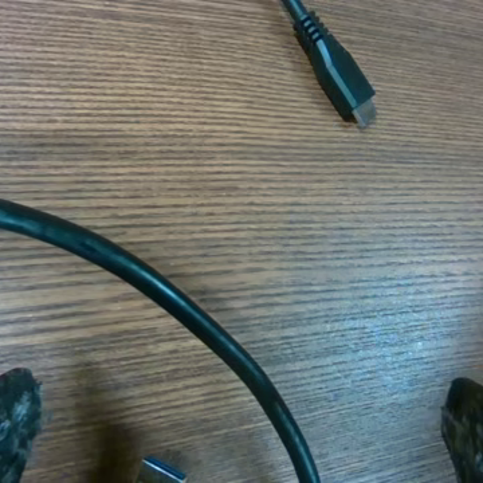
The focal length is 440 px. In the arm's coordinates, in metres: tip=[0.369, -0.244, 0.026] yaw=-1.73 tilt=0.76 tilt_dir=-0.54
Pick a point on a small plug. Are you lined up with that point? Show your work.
Small plug: pixel (349, 91)
Where the gripper would land if it went straight down: (203, 383)
Error right in the picture ≈ 0.047 m
Error up in the picture ≈ 0.100 m
Picture right, in the arm's axes = (cos(yaw), sin(yaw)) = (cos(-1.73), sin(-1.73)) = (-0.159, -0.987)
Picture up, in the arm's axes = (-sin(yaw), cos(yaw)) = (0.987, -0.159)
Move = error right × picture right + error up × picture up = 0.047 × (-0.159, -0.987) + 0.100 × (0.987, -0.159) = (0.091, -0.062) m
New position = tip + move = (0.369, -0.244) + (0.091, -0.062) = (0.460, -0.306) m
Distance to move = √(0.091² + (-0.062)²) = 0.110 m
Lined up (within 0.02 m)? 0.110 ≥ 0.02, so no
